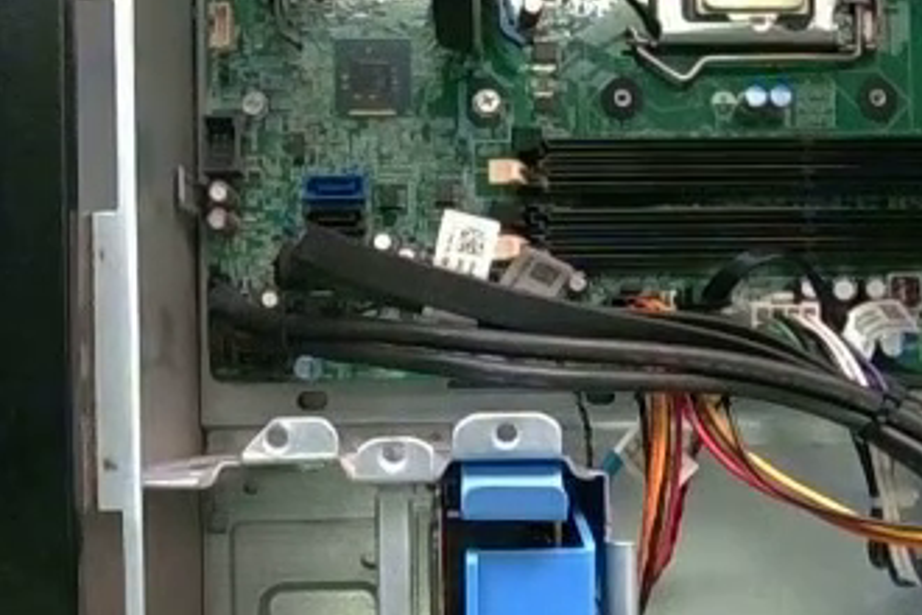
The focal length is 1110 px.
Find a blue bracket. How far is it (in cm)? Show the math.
Location: (532, 596)
Opposite edges: (465, 589), (599, 589)
Size in pixels = 599 − 465 = 134 px
True size ≈ 2.1 cm
Distance from the camera = focal length × true size / size in pixels = 1110 × 2.1 / 134 = 17.4 cm
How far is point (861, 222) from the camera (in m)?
0.31
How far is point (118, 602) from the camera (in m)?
0.16
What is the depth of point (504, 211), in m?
0.30
